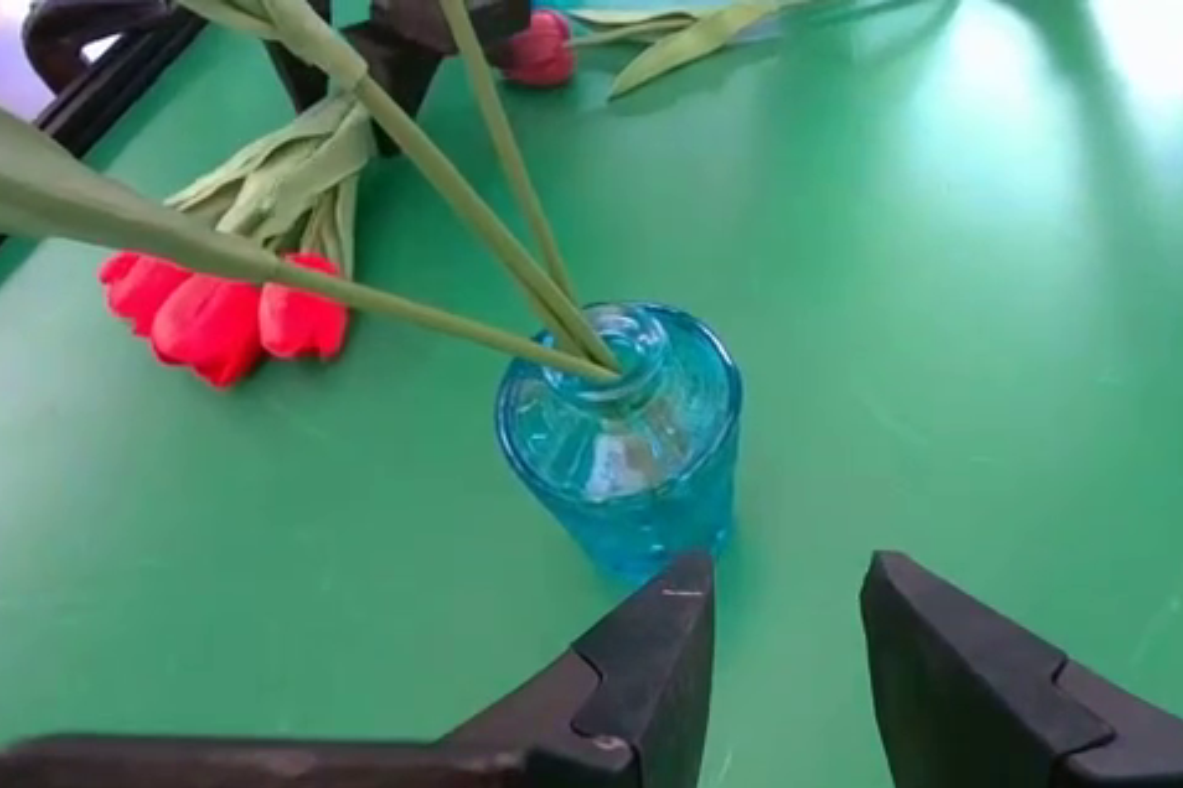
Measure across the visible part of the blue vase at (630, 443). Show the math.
Physical span ≈ 6.6 cm
Opposite edges: (545, 507), (734, 366)
Span in pixels = √((734 - 545)² + (507 - 366)²) = 236 px
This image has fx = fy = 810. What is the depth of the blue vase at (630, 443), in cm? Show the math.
Distance from the camera = focal length · physical span / span in pixels = 810 · 6.6 / 236 = 22.7 cm
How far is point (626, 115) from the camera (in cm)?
42.4
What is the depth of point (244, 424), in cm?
34.0
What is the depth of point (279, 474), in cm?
32.5
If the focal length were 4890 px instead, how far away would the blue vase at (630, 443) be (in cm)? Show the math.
Distance from the camera = focal length · physical span / span in pixels = 4890 · 6.6 / 236 = 136.8 cm
